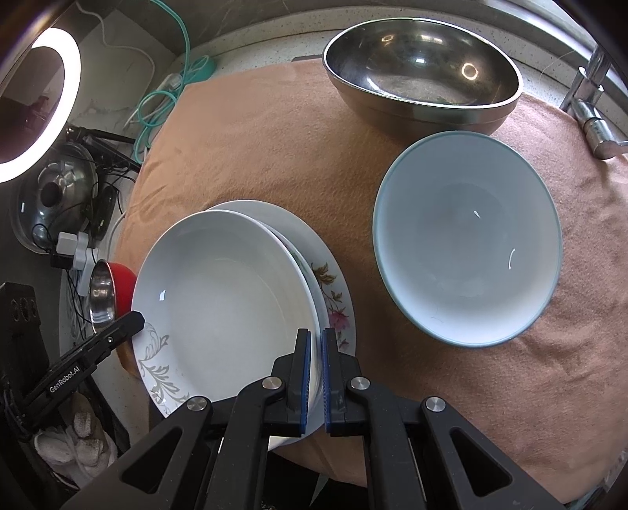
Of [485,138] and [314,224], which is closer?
[485,138]

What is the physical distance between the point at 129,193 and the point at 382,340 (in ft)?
1.688

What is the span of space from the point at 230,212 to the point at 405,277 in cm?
11.4

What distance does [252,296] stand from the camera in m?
0.164

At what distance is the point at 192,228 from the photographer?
164 mm

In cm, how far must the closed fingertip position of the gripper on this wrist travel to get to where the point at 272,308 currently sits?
4.3

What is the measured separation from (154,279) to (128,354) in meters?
0.202

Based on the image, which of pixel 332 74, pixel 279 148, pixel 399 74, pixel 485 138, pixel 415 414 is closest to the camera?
pixel 415 414

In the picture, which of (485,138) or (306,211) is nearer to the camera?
(485,138)

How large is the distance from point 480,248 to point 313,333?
0.353 feet

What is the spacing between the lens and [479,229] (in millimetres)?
117

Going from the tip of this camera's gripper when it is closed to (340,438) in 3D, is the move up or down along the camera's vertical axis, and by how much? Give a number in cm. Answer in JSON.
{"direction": "down", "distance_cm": 9.5}

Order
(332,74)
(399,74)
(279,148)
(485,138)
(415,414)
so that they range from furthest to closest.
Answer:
(279,148) > (399,74) > (332,74) > (485,138) > (415,414)

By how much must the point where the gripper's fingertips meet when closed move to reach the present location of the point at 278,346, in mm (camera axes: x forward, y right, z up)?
(26, -26, -13)

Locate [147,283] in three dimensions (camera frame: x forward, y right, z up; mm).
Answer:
(178, -149, -10)

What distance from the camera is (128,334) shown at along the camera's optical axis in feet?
0.514

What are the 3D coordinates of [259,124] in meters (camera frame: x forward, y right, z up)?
(0.219, -0.059, 0.158)

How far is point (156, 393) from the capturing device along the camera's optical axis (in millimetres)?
160

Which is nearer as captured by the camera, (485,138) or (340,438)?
(485,138)

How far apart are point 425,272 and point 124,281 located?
29.9cm

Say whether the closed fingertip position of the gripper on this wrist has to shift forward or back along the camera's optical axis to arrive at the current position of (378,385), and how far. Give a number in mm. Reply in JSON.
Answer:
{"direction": "back", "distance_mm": 53}

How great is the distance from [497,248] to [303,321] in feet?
0.405

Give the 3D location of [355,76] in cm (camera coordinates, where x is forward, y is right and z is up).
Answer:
(13.6, 3.0, 14.7)

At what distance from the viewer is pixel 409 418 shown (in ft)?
0.208

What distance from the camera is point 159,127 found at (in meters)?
0.368

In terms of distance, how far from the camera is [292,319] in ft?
0.486

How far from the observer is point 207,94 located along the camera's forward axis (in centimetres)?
26.9
